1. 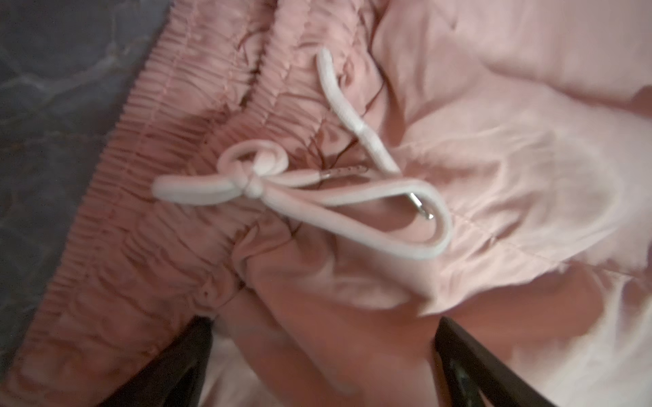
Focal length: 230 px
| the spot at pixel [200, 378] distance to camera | 8.9 cm |
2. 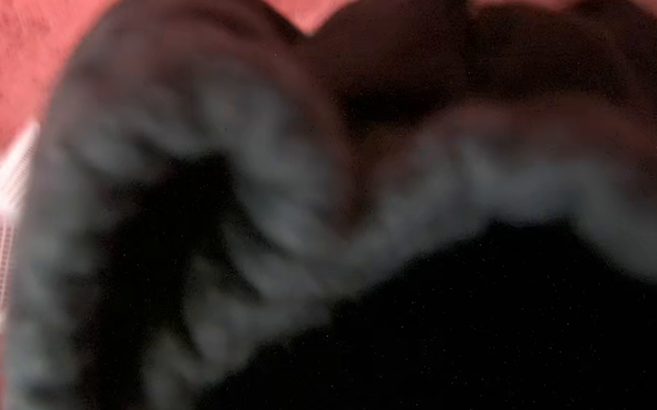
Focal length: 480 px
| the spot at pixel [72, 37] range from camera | 39.9 cm |
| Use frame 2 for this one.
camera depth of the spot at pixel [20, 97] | 52.0 cm |
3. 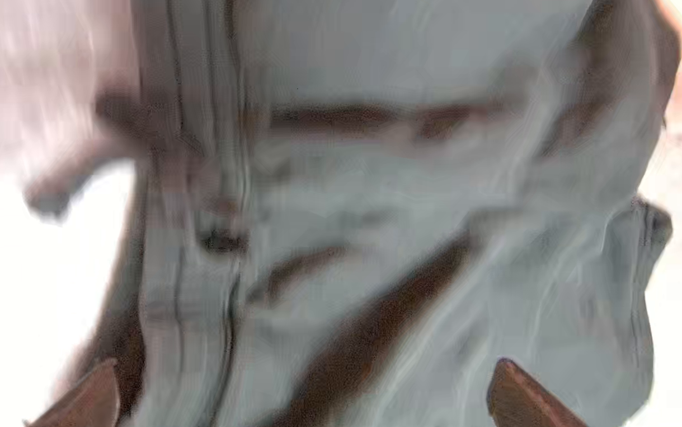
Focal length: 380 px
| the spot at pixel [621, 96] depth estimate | 27.3 cm |
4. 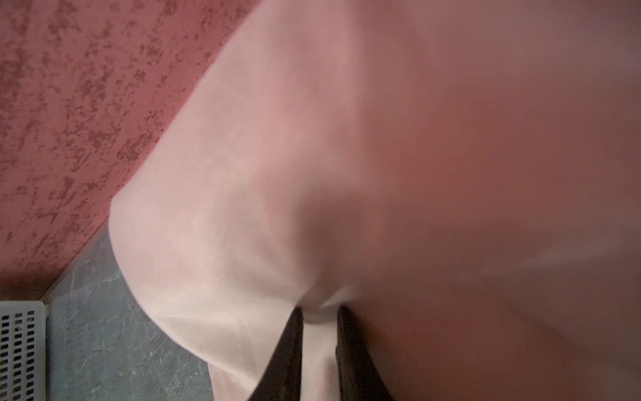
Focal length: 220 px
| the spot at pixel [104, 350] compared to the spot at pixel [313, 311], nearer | the spot at pixel [313, 311] |
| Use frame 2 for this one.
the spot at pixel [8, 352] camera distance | 4.6 cm |
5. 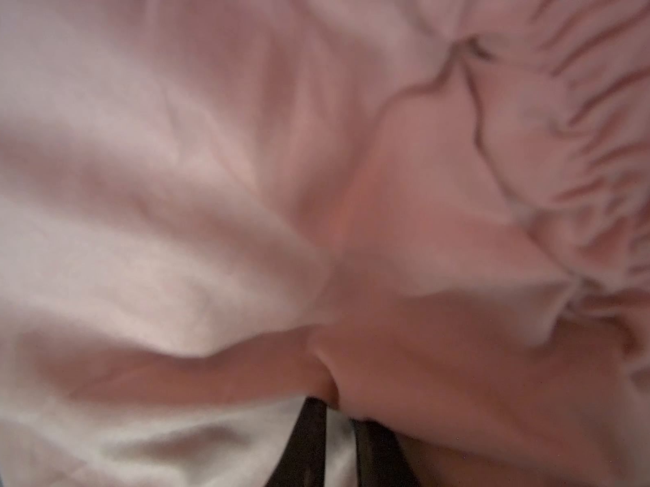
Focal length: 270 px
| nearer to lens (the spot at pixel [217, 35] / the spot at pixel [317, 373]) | the spot at pixel [217, 35] |
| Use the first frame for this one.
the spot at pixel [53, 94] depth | 8.2 cm |
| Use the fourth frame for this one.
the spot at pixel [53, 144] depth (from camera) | 19.4 cm |
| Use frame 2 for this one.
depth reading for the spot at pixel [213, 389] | 6.7 cm |
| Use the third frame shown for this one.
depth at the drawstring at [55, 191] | 16.1 cm |
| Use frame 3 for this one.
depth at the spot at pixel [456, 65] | 21.4 cm |
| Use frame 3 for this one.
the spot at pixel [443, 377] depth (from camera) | 23.4 cm |
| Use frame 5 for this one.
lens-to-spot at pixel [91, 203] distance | 8.5 cm |
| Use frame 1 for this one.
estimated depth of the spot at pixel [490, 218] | 9.9 cm |
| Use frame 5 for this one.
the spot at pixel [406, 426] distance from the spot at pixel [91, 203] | 11.2 cm |
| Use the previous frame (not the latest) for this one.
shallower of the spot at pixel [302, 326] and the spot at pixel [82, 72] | the spot at pixel [302, 326] |
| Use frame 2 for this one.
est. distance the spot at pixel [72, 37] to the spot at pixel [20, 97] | 19.0 cm |
